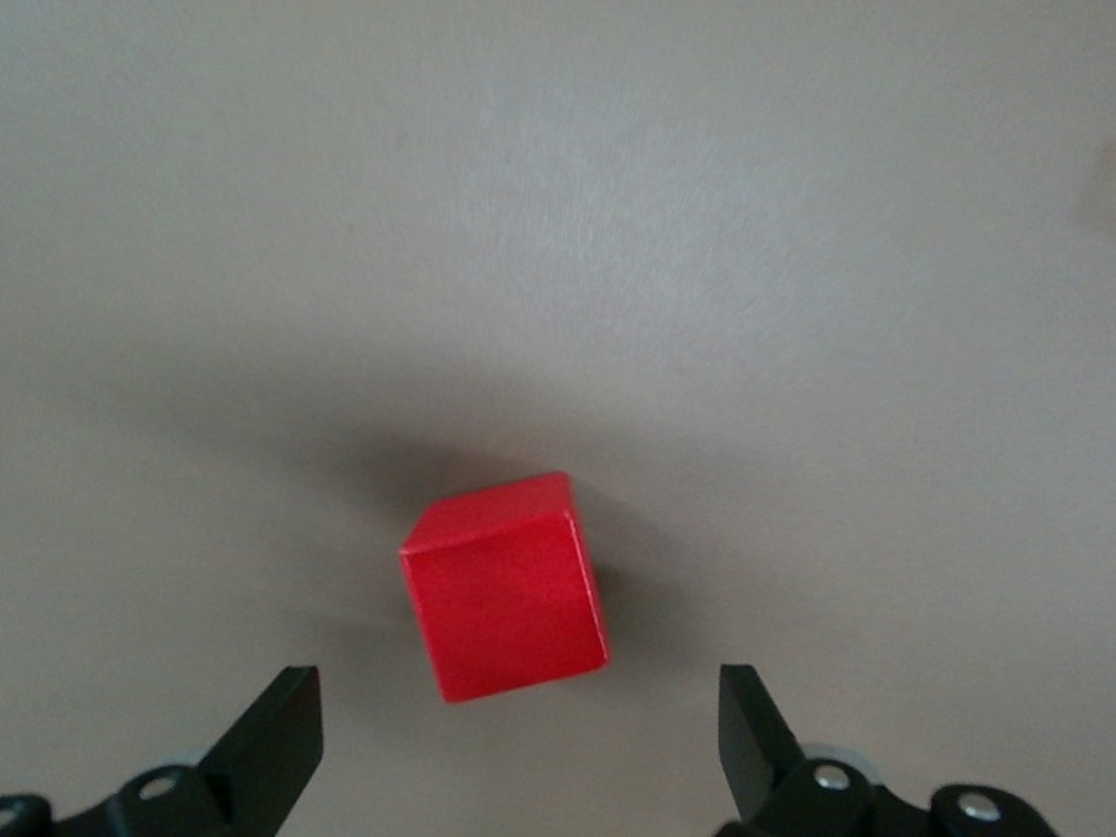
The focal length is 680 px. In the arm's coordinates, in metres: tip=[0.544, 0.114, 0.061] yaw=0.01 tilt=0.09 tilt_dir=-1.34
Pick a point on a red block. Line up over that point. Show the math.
Red block: at (497, 571)
Spot straight below the gripper: (524, 638)
Offset right in the image ≈ -0.006 m
Offset up in the image ≈ 0.019 m
Image right, in the arm's axes = (cos(yaw), sin(yaw)) = (cos(0.01), sin(0.01)) = (1.000, 0.010)
Image up, in the arm's axes = (-sin(yaw), cos(yaw)) = (-0.010, 1.000)
Move = offset right × image right + offset up × image up = -0.006 × (1.000, 0.010) + 0.019 × (-0.010, 1.000) = (-0.006, 0.019) m
New position = tip + move = (0.544, 0.114) + (-0.006, 0.019) = (0.538, 0.133) m
Distance to move = √((-0.006)² + 0.019²) = 0.01992 m
Lined up already (within 0.02 m)? 0.01992 < 0.02, so yes
